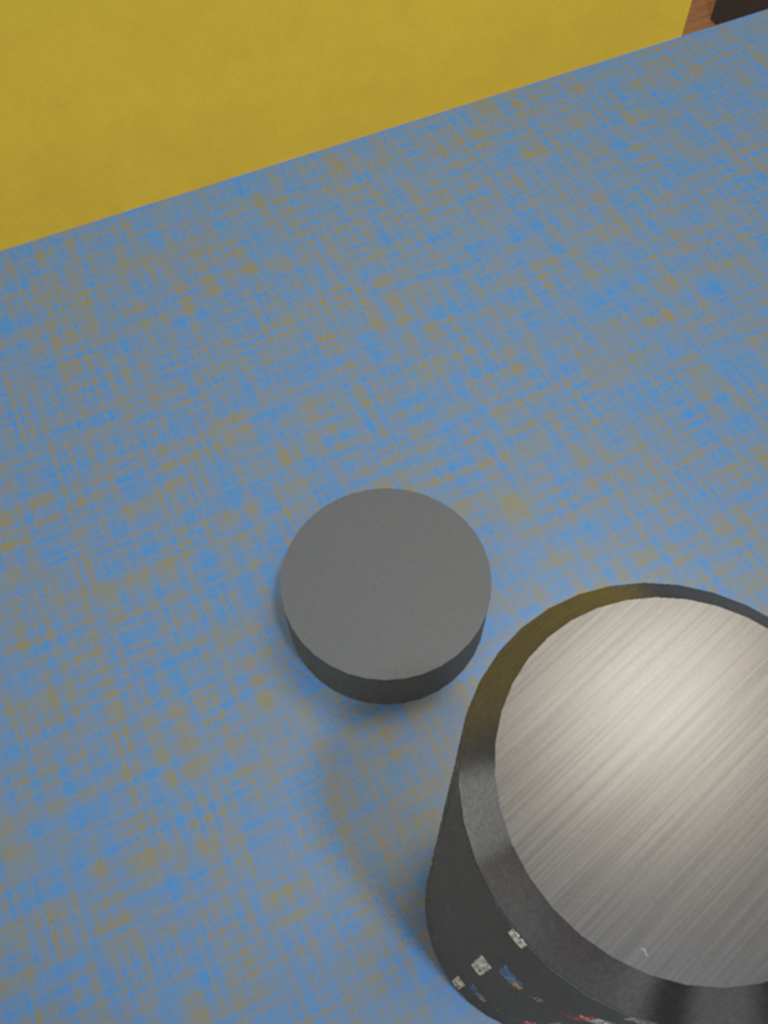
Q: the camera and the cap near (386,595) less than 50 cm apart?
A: Yes
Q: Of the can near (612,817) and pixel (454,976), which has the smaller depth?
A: can near (612,817)
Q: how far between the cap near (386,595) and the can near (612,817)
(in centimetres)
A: 14.1
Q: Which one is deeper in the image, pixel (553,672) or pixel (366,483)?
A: pixel (366,483)
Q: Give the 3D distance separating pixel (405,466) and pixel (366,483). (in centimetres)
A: 1.4
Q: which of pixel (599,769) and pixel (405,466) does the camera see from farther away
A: pixel (405,466)
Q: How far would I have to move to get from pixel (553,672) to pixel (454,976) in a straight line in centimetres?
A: 11.5
